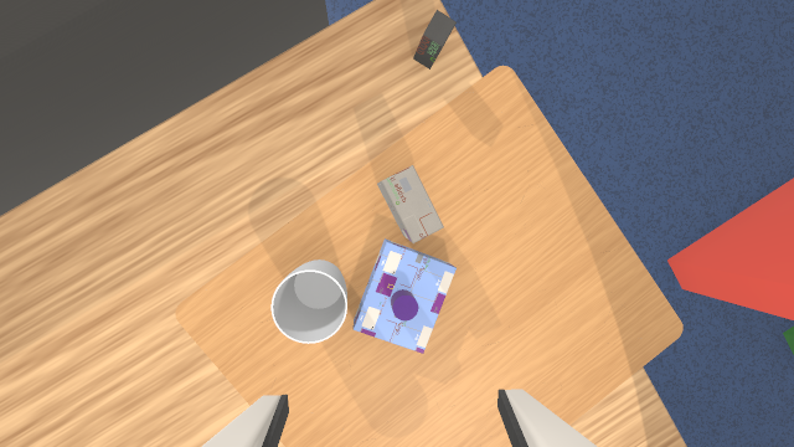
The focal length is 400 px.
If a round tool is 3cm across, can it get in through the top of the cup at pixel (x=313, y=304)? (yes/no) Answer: yes
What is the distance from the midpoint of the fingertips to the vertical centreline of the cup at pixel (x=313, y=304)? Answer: about 5cm
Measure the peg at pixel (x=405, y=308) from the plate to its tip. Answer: about 2cm
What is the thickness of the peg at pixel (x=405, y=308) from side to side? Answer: about 2cm
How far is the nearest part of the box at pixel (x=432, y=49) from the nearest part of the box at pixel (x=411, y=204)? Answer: about 10cm
